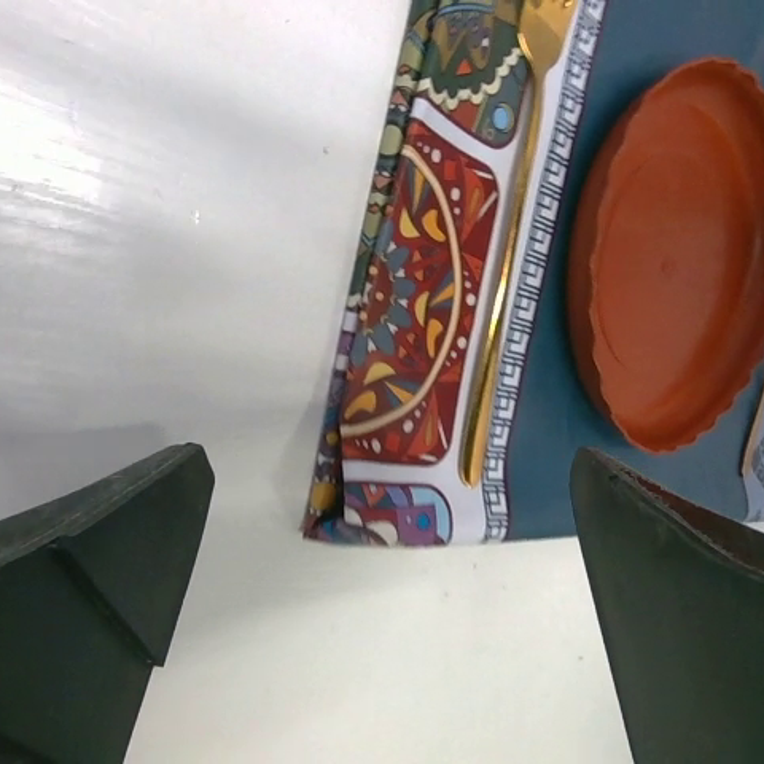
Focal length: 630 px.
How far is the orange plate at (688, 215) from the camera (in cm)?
27.7
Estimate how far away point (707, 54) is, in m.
0.283
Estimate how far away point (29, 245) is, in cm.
14.2
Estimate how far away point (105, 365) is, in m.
0.158
